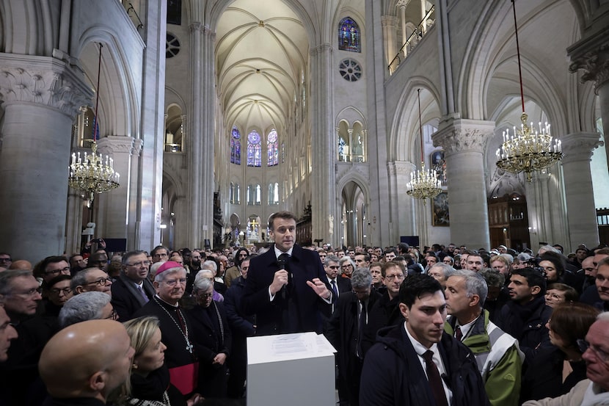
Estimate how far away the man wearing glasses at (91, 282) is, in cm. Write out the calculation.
Endpoints: (70, 282), (112, 282)
True size ≈ 34.6 cm
Size in the image = 112 − 70 = 42 px
Focal length ≈ 360 px
Distance = focal length × true size / size in the image = 360 × 34.6 / 42 = 296.6 cm
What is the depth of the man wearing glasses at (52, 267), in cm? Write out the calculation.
Endpoints: (33, 273), (69, 264)
True size ≈ 38.7 cm
Size in the image = √((69 − 33)² + (273 − 264)²) = 37 px
Distance = focal length × true size / size in the image = 360 × 38.7 / 37 = 376.5 cm
